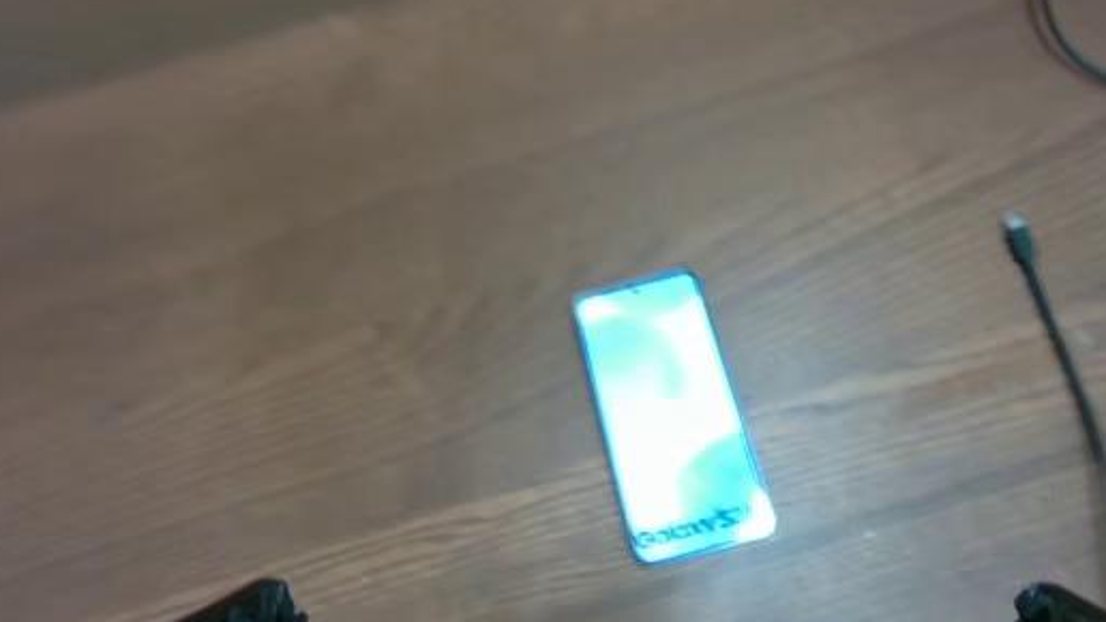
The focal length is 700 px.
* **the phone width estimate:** 3 inches
